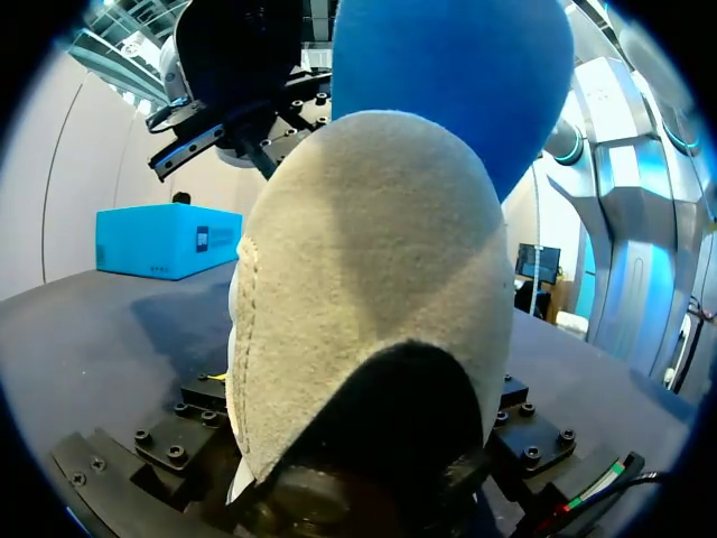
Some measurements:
Input: Depth of point column 518, row 354 from the viewer? Round it. Don't use digits.
Output: twenty centimetres
Input: Distance from point column 527, row 206 to point column 549, row 297? Round it. Don't use digits.
Output: one hundred thirteen centimetres
Input: How much distance separates the camera from point column 457, row 269? Round it. Don't use digits.
Output: four centimetres
Input: Which is farther from the spot the photo was taken from, point column 199, row 204 or point column 522, row 381?
Output: point column 199, row 204
Input: Estimate depth: point column 549, row 297. Round it. Don't use digits.
Output: one hundred eighty-two centimetres
Input: Tell me the distance from the viewpoint to point column 520, row 218. Round it. Don't use digits.
Output: two hundred twenty-four centimetres
Input: Estimate depth: point column 527, row 206. Round it. Don't use digits.
Output: two hundred twenty-three centimetres
